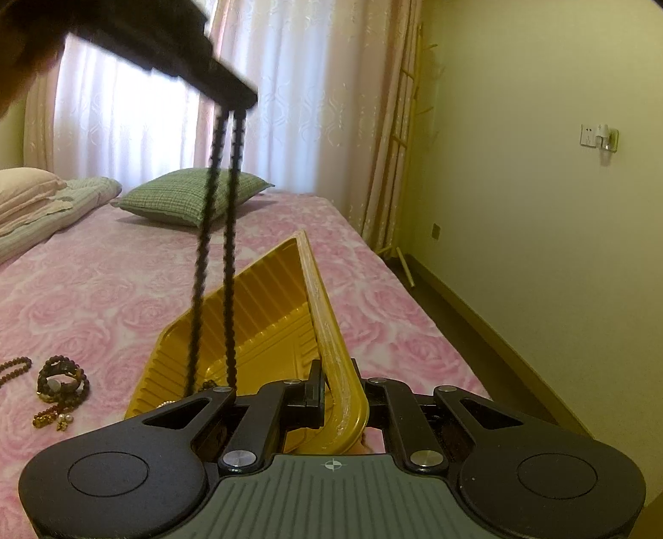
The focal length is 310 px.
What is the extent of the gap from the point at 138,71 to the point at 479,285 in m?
2.310

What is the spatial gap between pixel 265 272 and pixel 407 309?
10.46 inches

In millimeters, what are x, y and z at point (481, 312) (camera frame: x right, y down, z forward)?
(752, 207, 1469)

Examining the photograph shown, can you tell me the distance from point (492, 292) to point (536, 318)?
307 millimetres

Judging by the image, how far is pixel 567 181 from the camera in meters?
0.925

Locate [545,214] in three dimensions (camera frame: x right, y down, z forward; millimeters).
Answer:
(846, -232, 1051)

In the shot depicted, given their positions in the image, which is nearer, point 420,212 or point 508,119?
point 508,119

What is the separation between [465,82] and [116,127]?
206.6 cm

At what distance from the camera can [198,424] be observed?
0.063 meters

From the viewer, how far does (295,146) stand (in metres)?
1.781

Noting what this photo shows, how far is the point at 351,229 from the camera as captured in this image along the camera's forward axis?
0.880m

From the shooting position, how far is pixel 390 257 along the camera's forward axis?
2.158 m

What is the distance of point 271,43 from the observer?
4.921 feet

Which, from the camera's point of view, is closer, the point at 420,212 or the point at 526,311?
the point at 526,311

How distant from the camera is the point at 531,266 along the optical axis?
113.8 centimetres

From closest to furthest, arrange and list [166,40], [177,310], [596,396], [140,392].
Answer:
[166,40]
[140,392]
[177,310]
[596,396]

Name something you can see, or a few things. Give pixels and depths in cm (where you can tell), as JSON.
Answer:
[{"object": "pink bed", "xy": [98, 284], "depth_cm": 48.4}, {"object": "pink rose-patterned bedspread", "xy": [375, 318], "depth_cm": 44.4}, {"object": "green checked cushion", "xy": [193, 197], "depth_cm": 82.0}, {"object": "black bead necklace", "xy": [230, 250]}, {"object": "yellow tray", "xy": [264, 318], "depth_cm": 31.2}]

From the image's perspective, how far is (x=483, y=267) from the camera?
145.4cm
